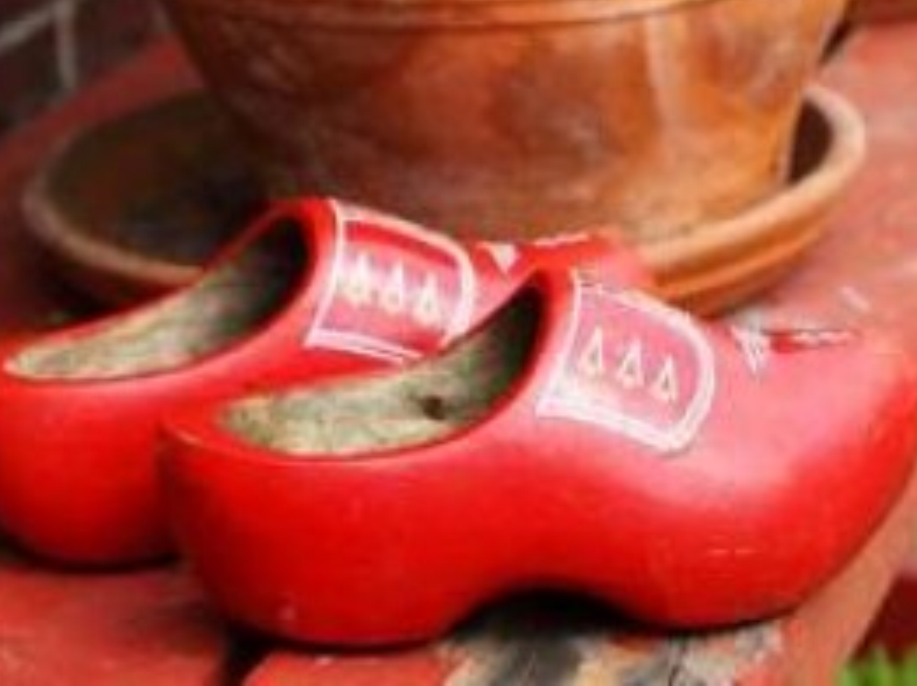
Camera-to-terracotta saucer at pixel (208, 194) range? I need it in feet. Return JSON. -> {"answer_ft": 6.5}
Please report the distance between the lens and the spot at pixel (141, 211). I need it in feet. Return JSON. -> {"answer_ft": 6.5}
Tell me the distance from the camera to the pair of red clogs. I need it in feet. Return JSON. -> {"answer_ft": 5.2}
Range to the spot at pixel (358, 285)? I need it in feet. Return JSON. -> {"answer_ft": 5.4}
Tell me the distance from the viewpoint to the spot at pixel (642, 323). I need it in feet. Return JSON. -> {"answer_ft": 5.2}
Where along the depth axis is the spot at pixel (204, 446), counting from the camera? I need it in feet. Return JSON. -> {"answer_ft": 5.1}
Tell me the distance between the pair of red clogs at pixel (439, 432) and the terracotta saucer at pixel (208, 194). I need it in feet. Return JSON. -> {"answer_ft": 1.3}
